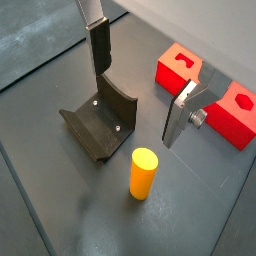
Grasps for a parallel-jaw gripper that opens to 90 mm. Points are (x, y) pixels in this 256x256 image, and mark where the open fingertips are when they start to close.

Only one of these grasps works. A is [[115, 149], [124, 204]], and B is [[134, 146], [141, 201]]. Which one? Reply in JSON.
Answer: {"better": "B", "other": "misses"}

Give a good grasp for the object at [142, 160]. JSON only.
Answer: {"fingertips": [[134, 144], [149, 204]]}

